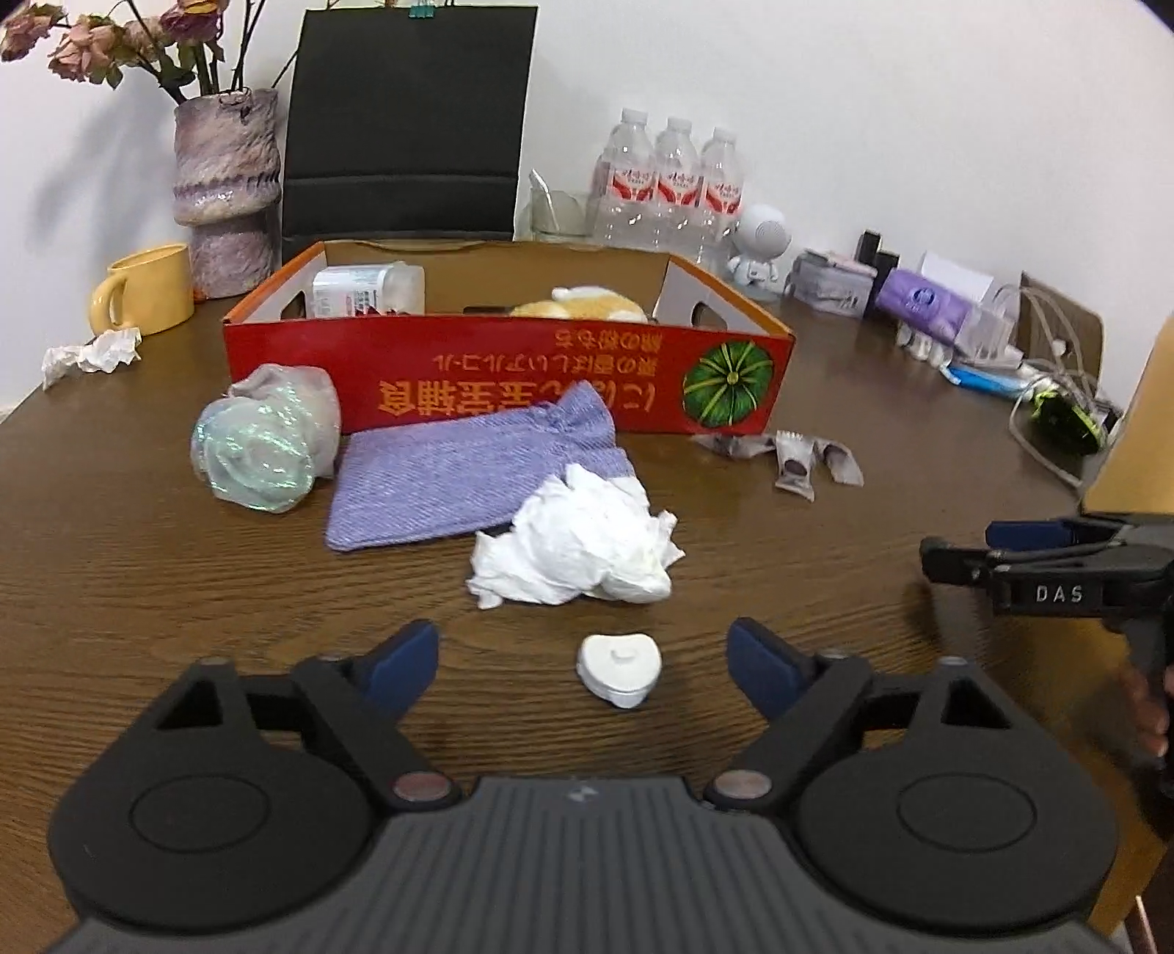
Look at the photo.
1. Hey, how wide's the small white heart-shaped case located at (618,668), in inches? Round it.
1 in
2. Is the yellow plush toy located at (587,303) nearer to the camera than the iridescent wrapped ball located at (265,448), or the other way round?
the iridescent wrapped ball
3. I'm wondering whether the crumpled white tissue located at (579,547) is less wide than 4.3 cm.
no
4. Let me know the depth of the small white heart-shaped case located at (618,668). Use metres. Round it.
0.18 m
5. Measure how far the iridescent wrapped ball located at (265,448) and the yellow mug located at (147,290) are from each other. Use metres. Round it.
0.38 m
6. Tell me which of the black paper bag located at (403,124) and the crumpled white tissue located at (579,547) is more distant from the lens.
the black paper bag
